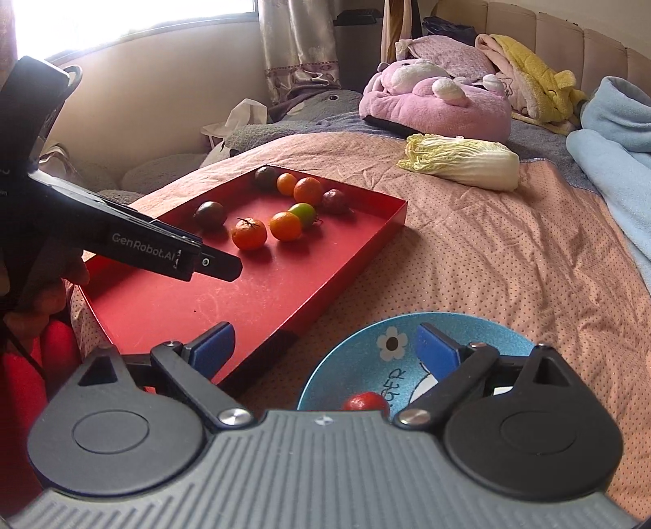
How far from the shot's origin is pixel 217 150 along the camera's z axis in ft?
3.49

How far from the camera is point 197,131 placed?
1.34m

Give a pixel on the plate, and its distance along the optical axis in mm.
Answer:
[357, 358], 216 mm

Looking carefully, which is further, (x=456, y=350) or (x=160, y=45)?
(x=160, y=45)

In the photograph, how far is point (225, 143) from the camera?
100.6cm

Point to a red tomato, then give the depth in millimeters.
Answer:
[364, 402], 170 millimeters

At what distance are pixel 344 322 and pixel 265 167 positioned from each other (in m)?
0.29

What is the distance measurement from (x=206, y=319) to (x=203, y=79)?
56.51 inches

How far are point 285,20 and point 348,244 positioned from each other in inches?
63.24

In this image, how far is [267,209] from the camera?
16.30 inches

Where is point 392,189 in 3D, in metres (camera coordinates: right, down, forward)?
(0.102, -0.096, 0.444)

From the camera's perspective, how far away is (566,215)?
0.35 meters

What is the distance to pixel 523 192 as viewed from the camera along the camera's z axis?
1.387ft

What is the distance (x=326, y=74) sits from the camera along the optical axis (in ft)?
4.66

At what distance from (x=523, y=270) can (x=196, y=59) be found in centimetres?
155.1

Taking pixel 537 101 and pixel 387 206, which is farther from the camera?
pixel 537 101

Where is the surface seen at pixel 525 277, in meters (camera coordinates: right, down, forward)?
(0.214, 0.025, 0.273)

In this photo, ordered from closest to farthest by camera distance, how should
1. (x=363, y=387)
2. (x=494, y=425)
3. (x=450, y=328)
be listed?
(x=494, y=425)
(x=363, y=387)
(x=450, y=328)

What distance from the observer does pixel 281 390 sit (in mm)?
207
